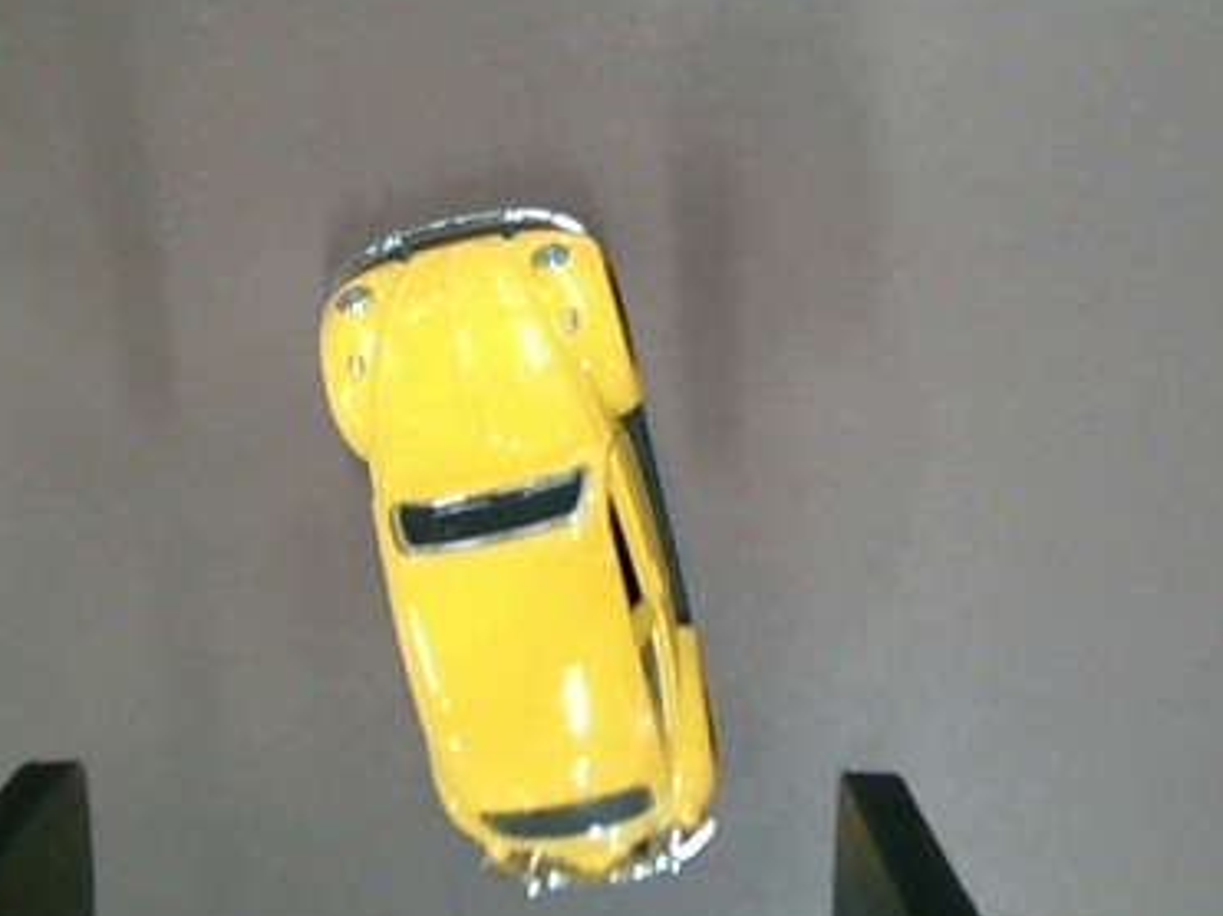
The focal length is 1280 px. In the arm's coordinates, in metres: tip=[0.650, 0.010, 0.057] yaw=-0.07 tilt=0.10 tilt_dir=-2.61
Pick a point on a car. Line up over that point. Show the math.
Car: pixel (512, 574)
Where the gripper would land: (496, 713)
Gap right in the image ≈ 0.004 m
Gap up in the image ≈ 0.021 m
Image right, in the arm's axes = (cos(yaw), sin(yaw)) = (cos(-0.07), sin(-0.07)) = (0.998, -0.070)
Image up, in the arm's axes = (-sin(yaw), cos(yaw)) = (0.070, 0.998)
Move = gap right × image right + gap up × image up = 0.004 × (0.998, -0.070) + 0.021 × (0.070, 0.998) = (0.005, 0.021) m
New position = tip + move = (0.650, 0.010) + (0.005, 0.021) = (0.655, 0.031) m
Distance to move = √(0.005² + 0.021²) = 0.022 m
Lined up before the move (within 0.02 m)? 0.022 ≥ 0.02, so no
